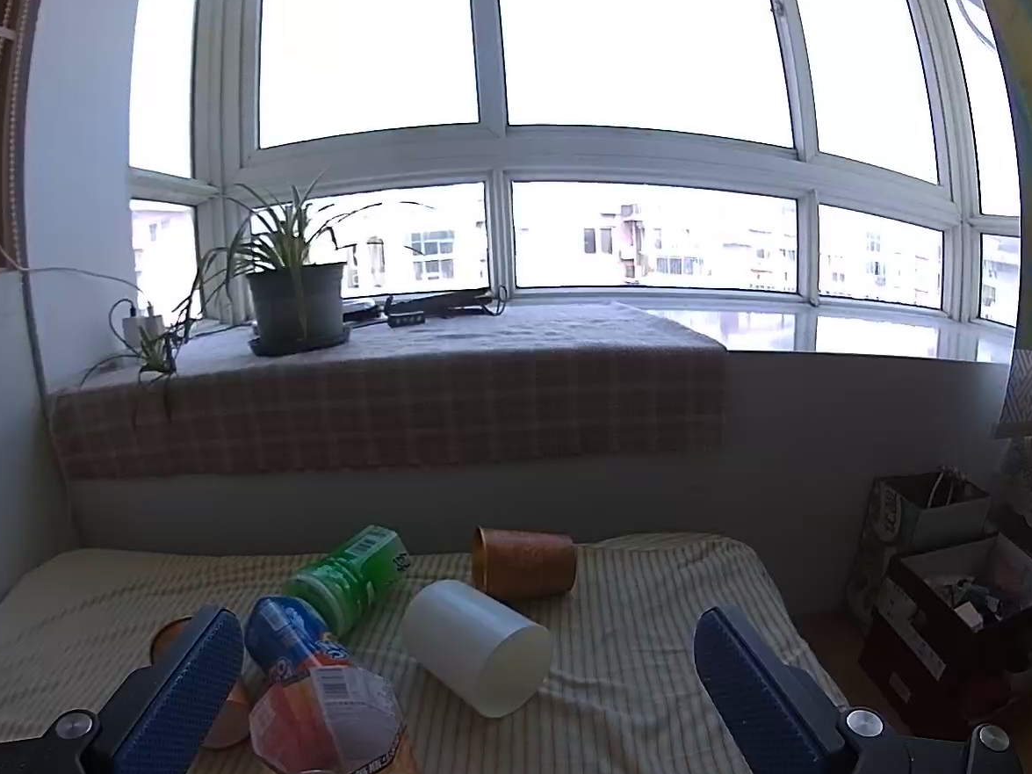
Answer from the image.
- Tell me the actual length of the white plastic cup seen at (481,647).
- About 110 mm.
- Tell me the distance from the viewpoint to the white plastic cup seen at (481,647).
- About 325 mm.
